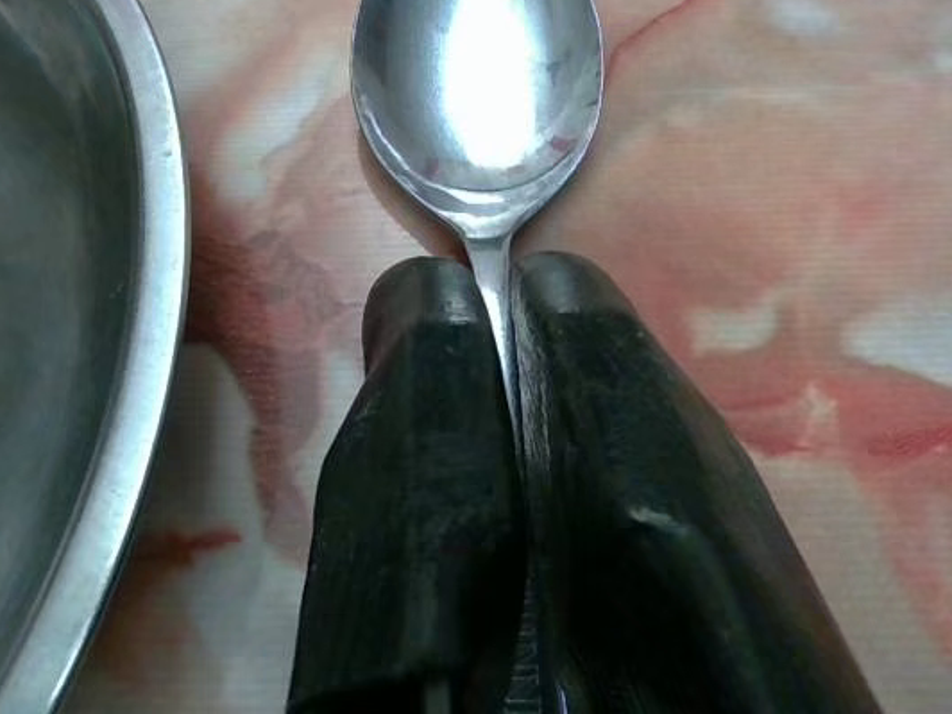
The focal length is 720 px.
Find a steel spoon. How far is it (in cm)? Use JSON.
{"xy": [480, 43], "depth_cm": 11.8}
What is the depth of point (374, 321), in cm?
8.6
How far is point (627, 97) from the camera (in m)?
0.12
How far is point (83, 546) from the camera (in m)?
0.06
